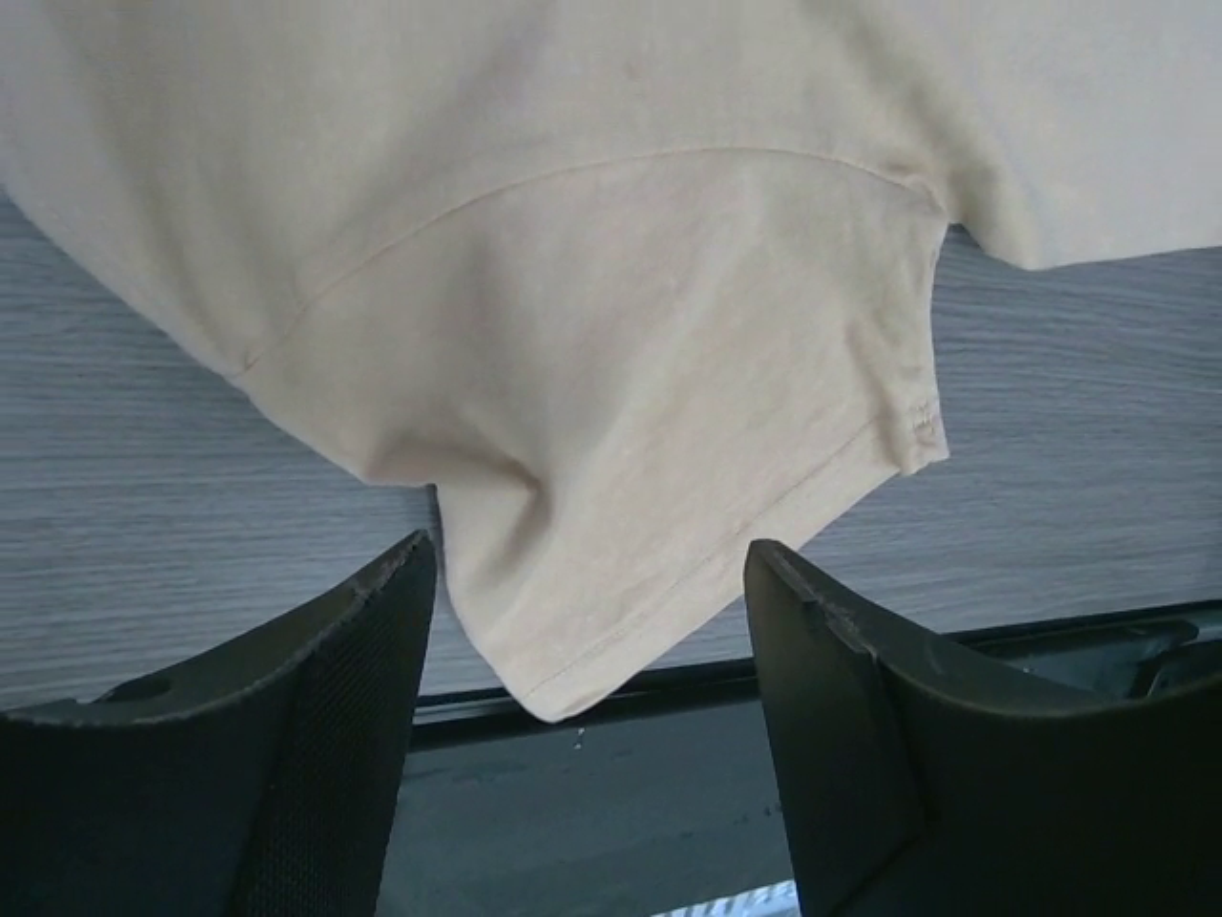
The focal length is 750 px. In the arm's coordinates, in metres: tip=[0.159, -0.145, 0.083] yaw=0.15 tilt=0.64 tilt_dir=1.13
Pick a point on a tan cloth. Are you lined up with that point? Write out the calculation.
Tan cloth: pixel (579, 266)
Going straight down, the gripper lands at: (499, 442)
Gap right in the picture ~ 0.023 m
Gap up in the picture ~ 0.048 m
Picture right, in the arm's axes = (cos(yaw), sin(yaw)) = (cos(0.15), sin(0.15)) = (0.989, 0.149)
Picture up, in the arm's axes = (-sin(yaw), cos(yaw)) = (-0.149, 0.989)
Move = gap right * picture right + gap up * picture up = 0.023 * (0.989, 0.149) + 0.048 * (-0.149, 0.989) = (0.016, 0.051) m
Goal = tip + move = (0.159, -0.145) + (0.016, 0.051) = (0.175, -0.094) m
Length of the move = sqrt(0.016**2 + 0.051**2) = 0.053 m
Lined up (within 0.02 m)? 0.053 >= 0.02, so no
